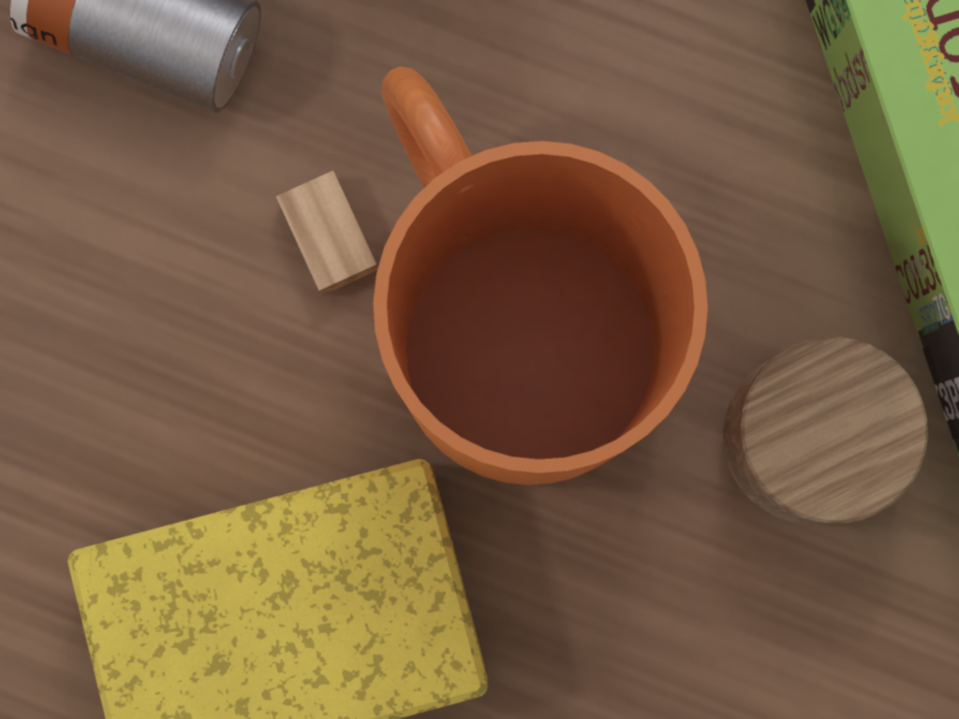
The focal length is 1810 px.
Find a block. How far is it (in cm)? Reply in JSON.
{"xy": [327, 233], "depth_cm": 50.6}
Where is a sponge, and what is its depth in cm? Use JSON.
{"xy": [287, 608], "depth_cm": 47.4}
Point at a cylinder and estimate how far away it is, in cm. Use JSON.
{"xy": [826, 432], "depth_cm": 47.3}
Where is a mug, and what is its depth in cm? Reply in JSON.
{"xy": [532, 299], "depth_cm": 51.1}
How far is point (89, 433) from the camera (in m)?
0.512
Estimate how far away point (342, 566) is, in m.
0.475
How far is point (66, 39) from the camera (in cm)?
49.8
